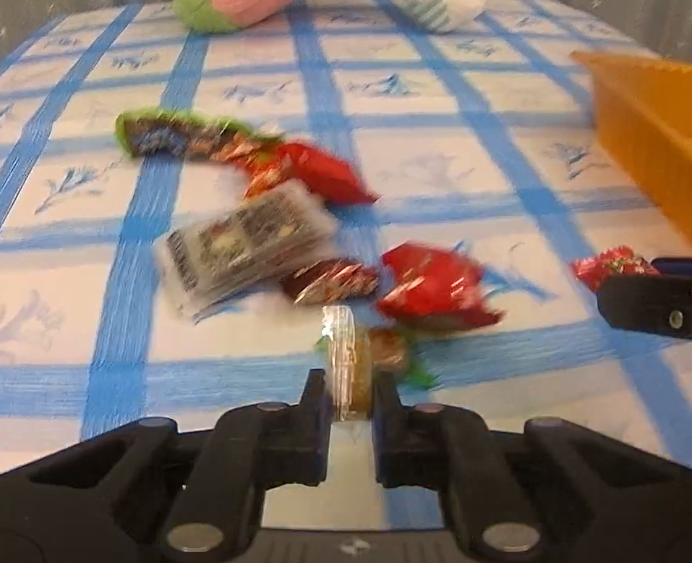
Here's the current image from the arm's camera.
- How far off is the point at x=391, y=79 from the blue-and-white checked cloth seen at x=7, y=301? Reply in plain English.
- Going straight from the blue-and-white checked cloth seen at x=7, y=301 to the point at x=391, y=79 covers 34.0 centimetres.
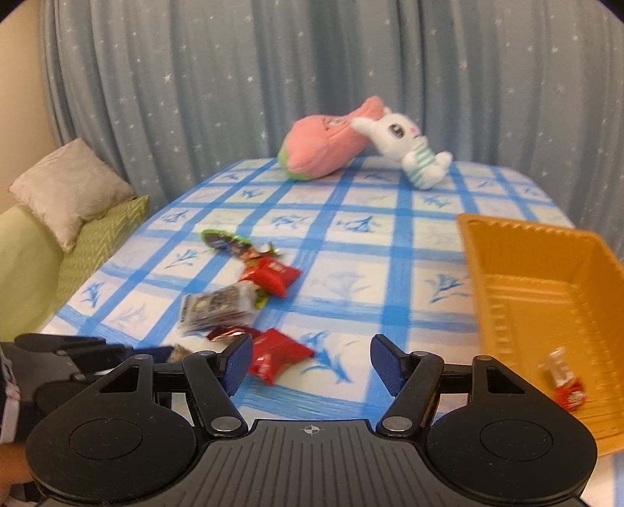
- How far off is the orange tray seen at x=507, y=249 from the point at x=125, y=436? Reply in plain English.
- Going straight from the point at x=125, y=436 to the orange tray seen at x=507, y=249 covers 35.4 centimetres.
